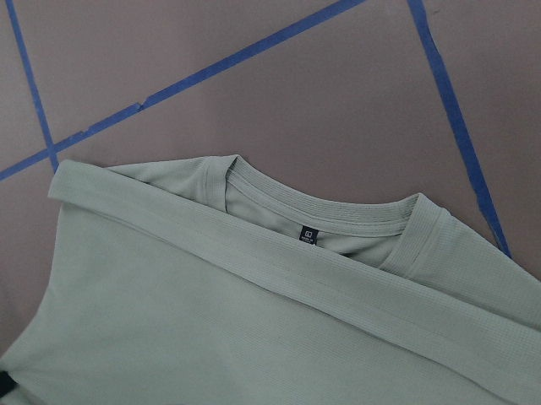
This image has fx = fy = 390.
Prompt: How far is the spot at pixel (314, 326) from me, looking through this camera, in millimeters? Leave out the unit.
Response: 336

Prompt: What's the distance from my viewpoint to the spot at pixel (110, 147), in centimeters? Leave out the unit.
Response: 40

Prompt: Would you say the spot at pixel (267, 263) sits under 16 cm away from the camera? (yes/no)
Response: No

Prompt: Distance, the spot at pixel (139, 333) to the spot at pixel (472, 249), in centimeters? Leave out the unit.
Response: 32

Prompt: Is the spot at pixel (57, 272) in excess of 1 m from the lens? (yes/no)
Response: No

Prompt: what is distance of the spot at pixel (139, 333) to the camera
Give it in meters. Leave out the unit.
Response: 0.39

